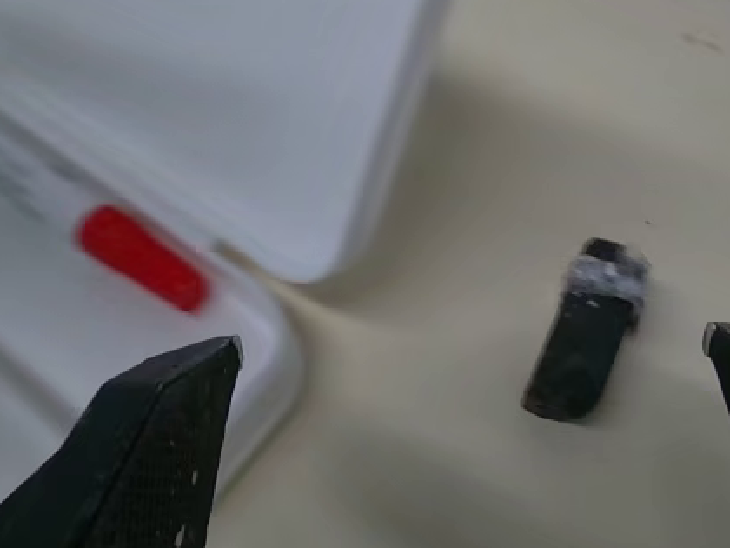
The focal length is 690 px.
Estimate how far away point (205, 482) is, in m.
0.09
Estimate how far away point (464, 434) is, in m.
0.14
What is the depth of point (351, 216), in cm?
14.0
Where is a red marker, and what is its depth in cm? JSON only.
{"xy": [108, 232], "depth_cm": 16.0}
